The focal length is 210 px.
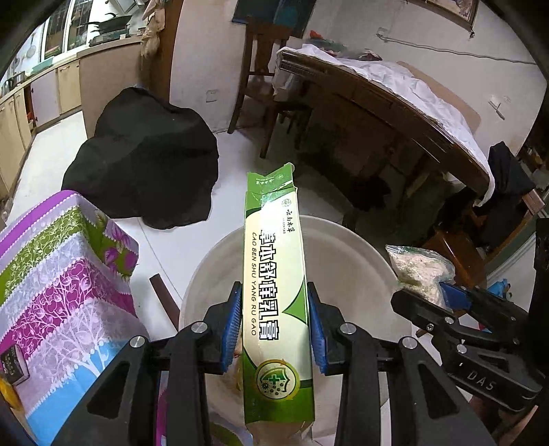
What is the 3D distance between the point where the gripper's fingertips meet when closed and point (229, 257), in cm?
8.4

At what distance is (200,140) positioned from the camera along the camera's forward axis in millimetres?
1002

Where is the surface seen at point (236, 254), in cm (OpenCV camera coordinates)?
(-3.8, 2.1, 21.0)

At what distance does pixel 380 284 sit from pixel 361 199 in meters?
0.866

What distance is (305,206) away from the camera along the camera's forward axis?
115.0 cm

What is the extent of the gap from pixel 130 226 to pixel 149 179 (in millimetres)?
234

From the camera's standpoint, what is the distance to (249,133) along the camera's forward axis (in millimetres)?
1543

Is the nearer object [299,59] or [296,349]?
[296,349]

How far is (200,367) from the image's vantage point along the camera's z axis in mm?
63

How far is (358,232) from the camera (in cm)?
112.7

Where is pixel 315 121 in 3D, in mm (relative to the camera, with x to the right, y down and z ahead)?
(297, -805, 1332)

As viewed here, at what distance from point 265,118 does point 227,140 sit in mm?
436

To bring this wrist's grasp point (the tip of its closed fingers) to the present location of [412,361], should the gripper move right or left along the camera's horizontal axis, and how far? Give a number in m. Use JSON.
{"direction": "right", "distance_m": 0.049}

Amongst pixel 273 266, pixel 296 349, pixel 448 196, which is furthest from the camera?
pixel 448 196

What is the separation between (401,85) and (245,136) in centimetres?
118.5

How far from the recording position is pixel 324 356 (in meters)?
0.068

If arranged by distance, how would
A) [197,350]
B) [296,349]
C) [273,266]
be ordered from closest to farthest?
[197,350]
[296,349]
[273,266]

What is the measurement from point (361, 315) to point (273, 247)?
0.200 m

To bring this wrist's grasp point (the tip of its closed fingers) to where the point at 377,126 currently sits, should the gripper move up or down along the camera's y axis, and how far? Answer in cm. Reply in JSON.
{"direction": "up", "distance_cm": 39.0}

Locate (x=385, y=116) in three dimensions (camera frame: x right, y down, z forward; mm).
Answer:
(292, -309, 432)

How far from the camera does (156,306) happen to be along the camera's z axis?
645 mm

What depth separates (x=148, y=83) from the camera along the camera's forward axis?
94.0 centimetres

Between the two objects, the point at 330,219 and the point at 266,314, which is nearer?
the point at 266,314

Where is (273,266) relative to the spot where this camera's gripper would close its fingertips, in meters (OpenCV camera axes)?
(0.000, -0.018, -0.019)

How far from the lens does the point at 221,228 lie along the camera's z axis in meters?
0.937

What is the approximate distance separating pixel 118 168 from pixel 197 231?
0.462 m

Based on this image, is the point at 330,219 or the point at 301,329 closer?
the point at 301,329
